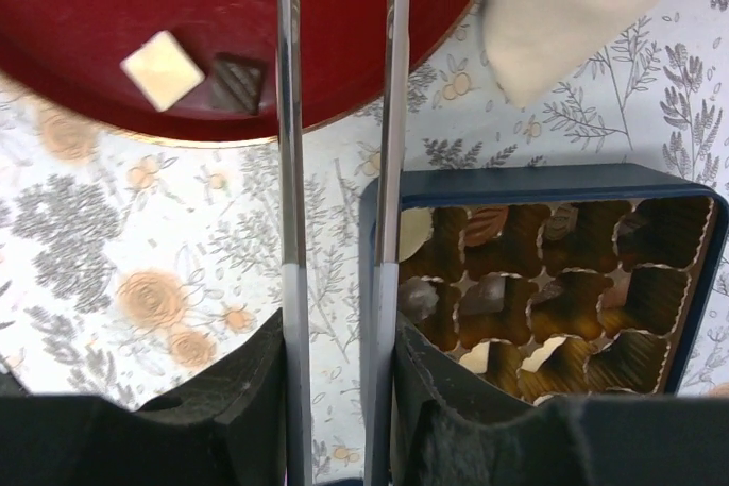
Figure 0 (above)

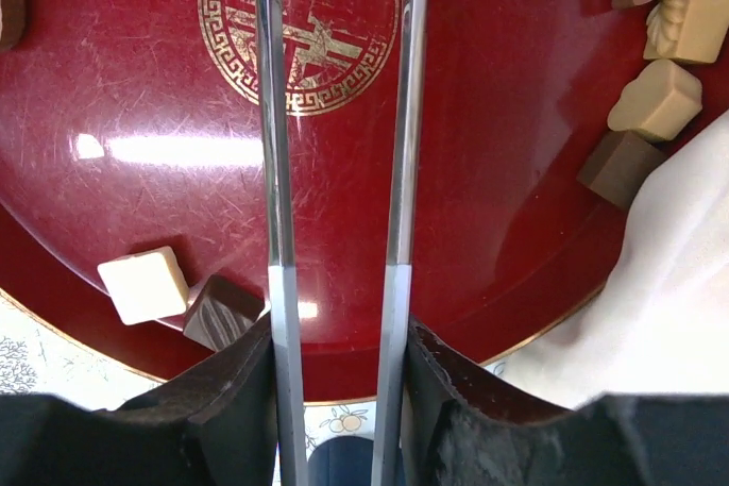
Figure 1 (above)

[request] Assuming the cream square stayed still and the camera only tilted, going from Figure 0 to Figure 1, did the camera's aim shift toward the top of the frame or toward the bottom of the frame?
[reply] toward the top of the frame
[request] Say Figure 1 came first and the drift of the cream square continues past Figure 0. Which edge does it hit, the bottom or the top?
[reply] the top
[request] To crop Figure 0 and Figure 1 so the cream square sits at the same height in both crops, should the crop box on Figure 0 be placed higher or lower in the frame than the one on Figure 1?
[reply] higher
